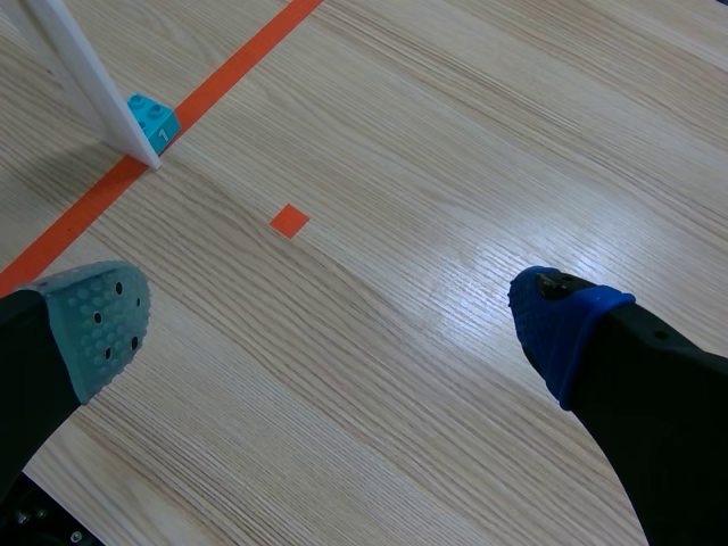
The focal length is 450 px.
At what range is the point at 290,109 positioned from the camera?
335mm

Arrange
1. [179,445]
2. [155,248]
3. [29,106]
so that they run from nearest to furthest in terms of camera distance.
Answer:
[179,445], [155,248], [29,106]

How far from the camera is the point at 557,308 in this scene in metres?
0.094

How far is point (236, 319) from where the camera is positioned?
11.03 inches

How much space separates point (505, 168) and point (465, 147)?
3.4cm

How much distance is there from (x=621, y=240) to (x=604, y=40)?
188 mm

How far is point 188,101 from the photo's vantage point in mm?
332

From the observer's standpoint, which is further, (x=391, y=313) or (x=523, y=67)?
(x=523, y=67)

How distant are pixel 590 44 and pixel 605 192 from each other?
144 millimetres

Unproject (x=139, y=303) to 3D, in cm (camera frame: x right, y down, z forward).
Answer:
(-5.5, 0.8, 10.5)

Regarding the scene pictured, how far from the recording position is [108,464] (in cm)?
24.8

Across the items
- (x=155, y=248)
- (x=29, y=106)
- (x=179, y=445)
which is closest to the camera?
(x=179, y=445)

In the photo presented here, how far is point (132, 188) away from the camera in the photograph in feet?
1.003

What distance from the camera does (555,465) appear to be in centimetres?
26.1

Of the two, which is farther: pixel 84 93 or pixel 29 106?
pixel 29 106

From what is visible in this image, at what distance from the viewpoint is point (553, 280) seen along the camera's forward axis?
96mm

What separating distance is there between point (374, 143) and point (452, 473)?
228mm

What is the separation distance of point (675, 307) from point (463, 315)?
0.147m

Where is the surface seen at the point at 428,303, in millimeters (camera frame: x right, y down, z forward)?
(37, 21, 291)

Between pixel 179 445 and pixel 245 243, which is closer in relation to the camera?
pixel 179 445

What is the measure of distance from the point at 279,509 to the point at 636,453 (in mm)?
220

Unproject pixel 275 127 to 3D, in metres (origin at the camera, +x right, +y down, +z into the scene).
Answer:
(-0.070, -0.106, 0.329)

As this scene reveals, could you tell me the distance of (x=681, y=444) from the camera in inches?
2.65
